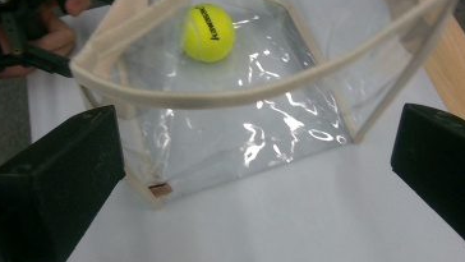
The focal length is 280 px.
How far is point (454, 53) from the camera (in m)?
0.380
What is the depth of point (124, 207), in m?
0.309
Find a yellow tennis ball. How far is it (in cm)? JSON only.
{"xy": [210, 33], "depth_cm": 32.5}
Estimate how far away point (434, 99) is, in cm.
34.3
